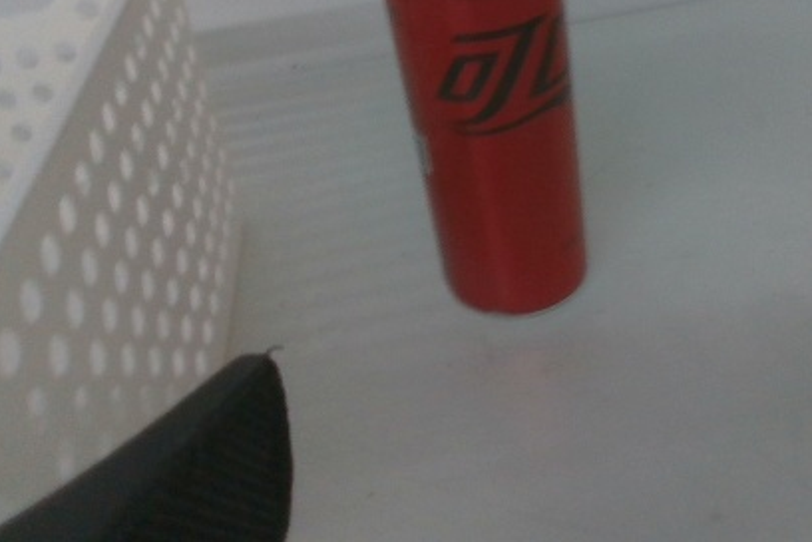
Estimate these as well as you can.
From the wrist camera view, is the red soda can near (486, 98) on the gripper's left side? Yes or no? yes
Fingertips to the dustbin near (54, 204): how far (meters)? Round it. I'd put it at 0.13 meters.
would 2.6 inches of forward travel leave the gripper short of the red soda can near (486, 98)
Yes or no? yes
